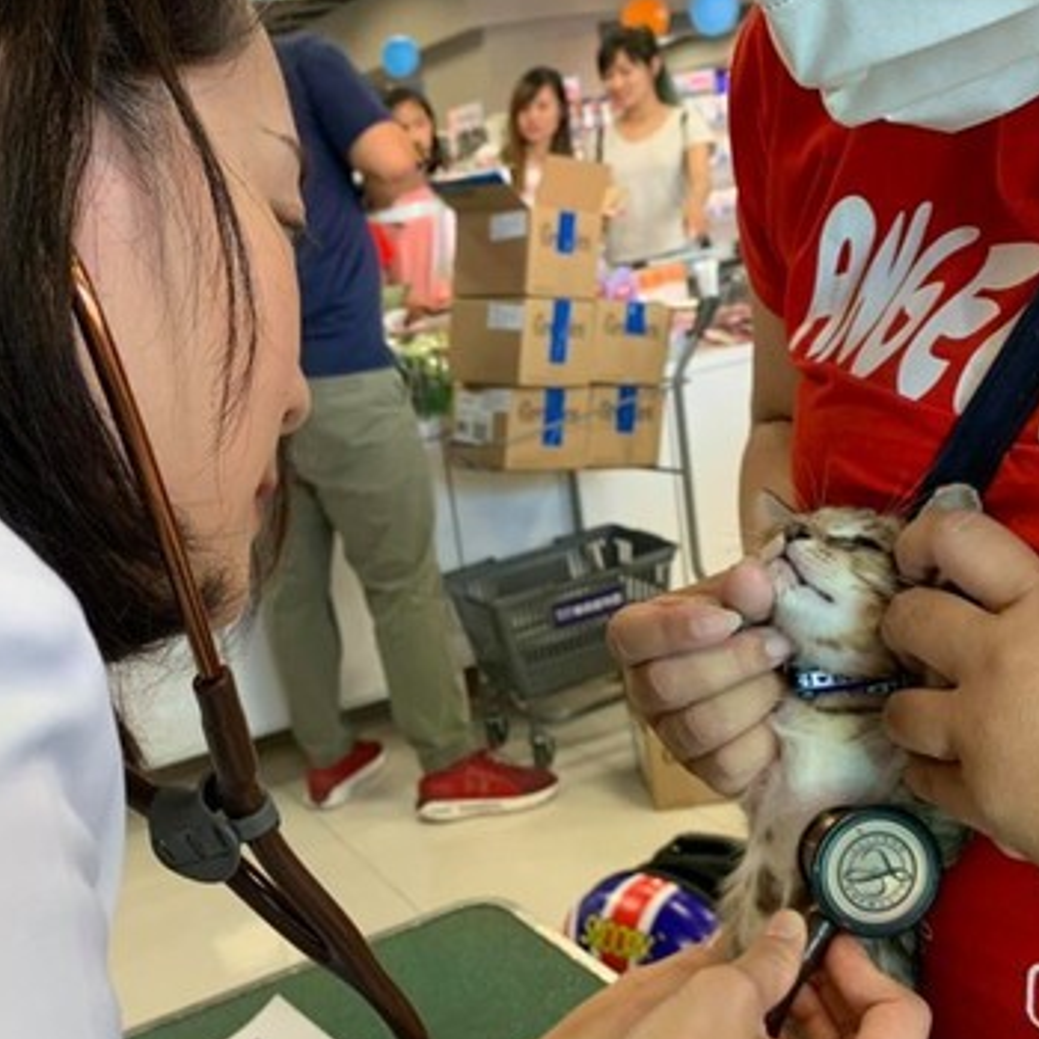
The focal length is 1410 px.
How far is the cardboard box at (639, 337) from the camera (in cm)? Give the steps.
Edges: (634, 300), (634, 385)
Physical size ≈ 17.7 cm
Size in the image = 385 - 300 = 85 px
Depth = focal length × physical size / size in the image = 1410 × 17.7 / 85 = 293.6 cm
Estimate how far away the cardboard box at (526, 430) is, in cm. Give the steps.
Edges: (445, 430), (588, 430)
Physical size ≈ 29.4 cm
Size in the image = 588 - 445 = 143 px
Depth = focal length × physical size / size in the image = 1410 × 29.4 / 143 = 289.9 cm
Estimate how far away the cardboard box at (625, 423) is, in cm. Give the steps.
Edges: (625, 385), (625, 469)
Physical size ≈ 17.9 cm
Size in the image = 469 - 385 = 84 px
Depth = focal length × physical size / size in the image = 1410 × 17.9 / 84 = 300.5 cm
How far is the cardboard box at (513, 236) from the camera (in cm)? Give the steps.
Edges: (438, 188), (609, 188)
Physical size ≈ 33.8 cm
Size in the image = 609 - 438 = 171 px
Depth = focal length × physical size / size in the image = 1410 × 33.8 / 171 = 278.7 cm
